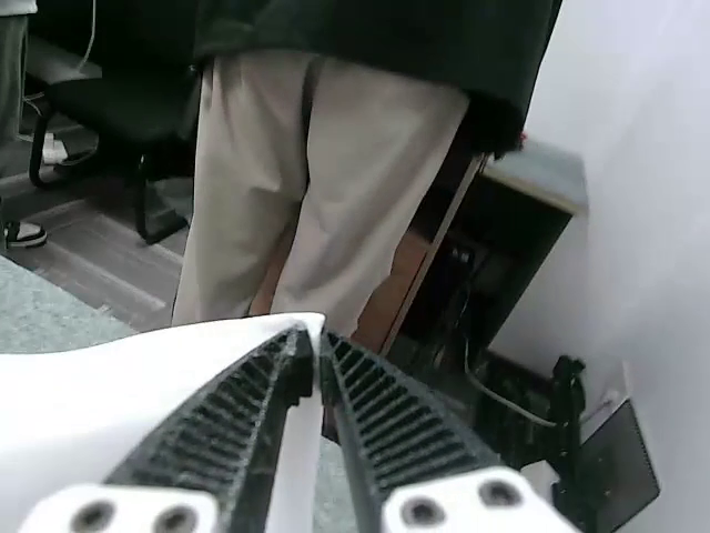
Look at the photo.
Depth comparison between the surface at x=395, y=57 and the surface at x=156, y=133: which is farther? surface at x=156, y=133
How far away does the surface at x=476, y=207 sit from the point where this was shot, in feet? 4.2
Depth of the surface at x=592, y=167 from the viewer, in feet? 4.3
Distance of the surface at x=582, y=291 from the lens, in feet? 4.3
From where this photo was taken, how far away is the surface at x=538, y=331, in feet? 4.6
